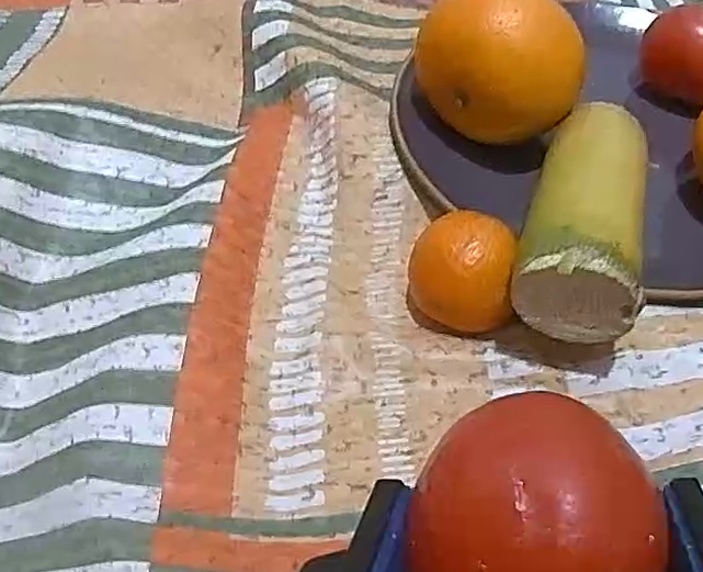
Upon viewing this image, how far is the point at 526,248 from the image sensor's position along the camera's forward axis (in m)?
0.17

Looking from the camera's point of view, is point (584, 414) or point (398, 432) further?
point (398, 432)

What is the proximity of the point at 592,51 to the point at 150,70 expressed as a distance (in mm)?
216

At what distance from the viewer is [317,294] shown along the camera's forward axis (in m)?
0.22

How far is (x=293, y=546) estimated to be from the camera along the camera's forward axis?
16.5 centimetres

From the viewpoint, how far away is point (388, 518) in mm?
104

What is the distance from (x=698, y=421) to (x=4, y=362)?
0.763 ft

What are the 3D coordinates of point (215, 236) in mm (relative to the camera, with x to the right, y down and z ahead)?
(-49, -17, 236)

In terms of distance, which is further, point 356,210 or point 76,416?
point 356,210

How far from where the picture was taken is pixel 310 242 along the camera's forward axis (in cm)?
24.3

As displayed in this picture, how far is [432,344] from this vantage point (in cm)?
20.6

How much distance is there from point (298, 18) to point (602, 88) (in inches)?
6.00

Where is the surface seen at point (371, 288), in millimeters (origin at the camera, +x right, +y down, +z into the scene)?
(6, 1, 224)

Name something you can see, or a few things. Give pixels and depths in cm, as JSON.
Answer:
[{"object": "small tomato", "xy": [691, 55], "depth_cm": 25.7}, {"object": "red tomato", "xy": [533, 522], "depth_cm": 8.9}, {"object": "dark plate", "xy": [693, 260], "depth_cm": 21.5}, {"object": "small orange", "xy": [462, 269], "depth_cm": 19.4}, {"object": "striped patchwork cloth", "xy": [100, 275], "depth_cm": 23.4}]

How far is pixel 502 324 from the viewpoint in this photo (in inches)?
7.98

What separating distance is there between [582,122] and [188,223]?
145 millimetres

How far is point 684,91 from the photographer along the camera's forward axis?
0.27 metres

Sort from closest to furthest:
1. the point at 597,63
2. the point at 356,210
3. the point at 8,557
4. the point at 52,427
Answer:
the point at 8,557 < the point at 52,427 < the point at 356,210 < the point at 597,63
